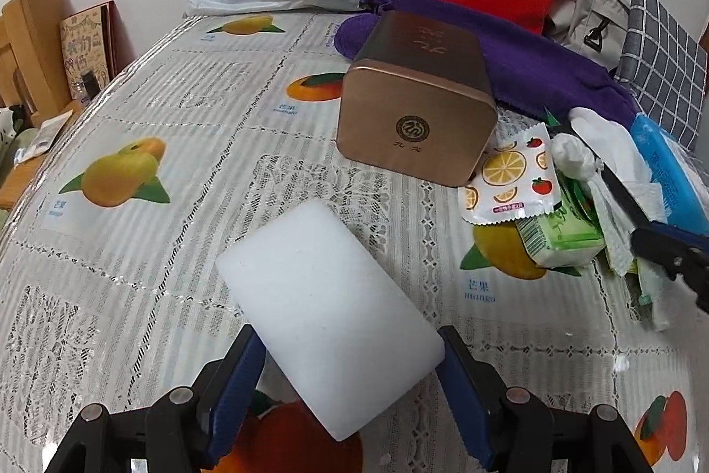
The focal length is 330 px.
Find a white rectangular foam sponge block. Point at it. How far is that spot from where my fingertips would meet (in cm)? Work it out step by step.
Where the fingertips would meet: pixel (348, 333), depth: about 13.1 cm
White rectangular foam sponge block: pixel (337, 325), depth: about 10.2 cm
Forward = object depth - fingertip depth = 10.2 - 13.1 = -2.9 cm
Right of the fingertips: about -0.3 cm
Down from the fingertips: about -1.0 cm
Straight-line distance = sqrt(forward^2 + right^2 + down^2) = sqrt((-2.9)^2 + (-0.3)^2 + (-1.0)^2) = 3.1 cm
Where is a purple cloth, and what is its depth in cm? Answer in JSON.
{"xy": [517, 76], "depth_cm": 22.5}
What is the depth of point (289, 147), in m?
0.19
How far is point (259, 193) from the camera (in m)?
0.17
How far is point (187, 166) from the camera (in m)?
0.18
